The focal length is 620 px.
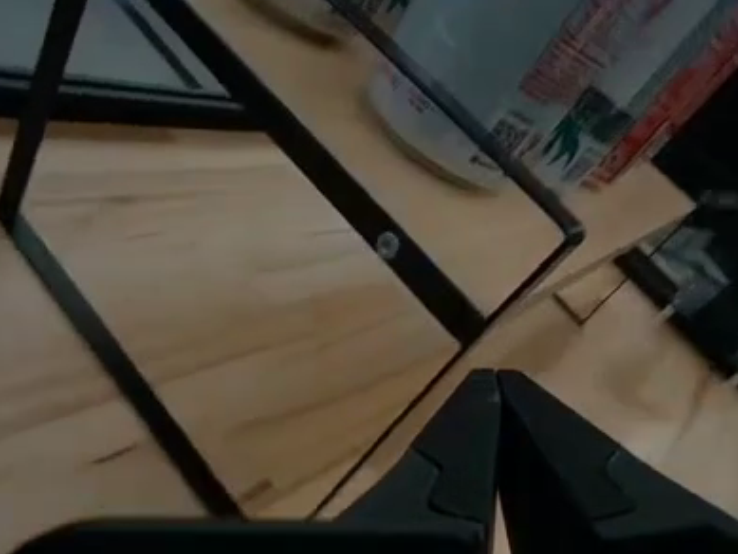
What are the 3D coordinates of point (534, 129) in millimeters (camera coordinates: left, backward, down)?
(-56, -202, -49)

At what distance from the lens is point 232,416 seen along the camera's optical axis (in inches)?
11.17

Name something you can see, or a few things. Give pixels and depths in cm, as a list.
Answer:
- black shelf leg (116, 344): 28.3 cm

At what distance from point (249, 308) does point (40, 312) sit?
0.099 meters

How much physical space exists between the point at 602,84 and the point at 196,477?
222mm

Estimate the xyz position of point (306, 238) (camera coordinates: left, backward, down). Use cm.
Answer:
(4.0, -41.8, -2.5)

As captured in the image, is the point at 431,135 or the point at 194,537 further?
the point at 431,135

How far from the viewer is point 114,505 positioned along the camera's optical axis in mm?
230

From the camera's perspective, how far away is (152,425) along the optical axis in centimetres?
26.1

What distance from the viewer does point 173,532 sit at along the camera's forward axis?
0.036 m

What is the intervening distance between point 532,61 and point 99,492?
0.210 metres

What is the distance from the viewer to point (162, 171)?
0.390m

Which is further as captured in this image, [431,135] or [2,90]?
[2,90]

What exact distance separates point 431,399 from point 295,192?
0.185 meters

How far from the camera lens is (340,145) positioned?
0.189 metres

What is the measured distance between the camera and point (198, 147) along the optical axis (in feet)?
1.412

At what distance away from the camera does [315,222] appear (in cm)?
43.8

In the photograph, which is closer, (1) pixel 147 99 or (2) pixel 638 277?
(1) pixel 147 99
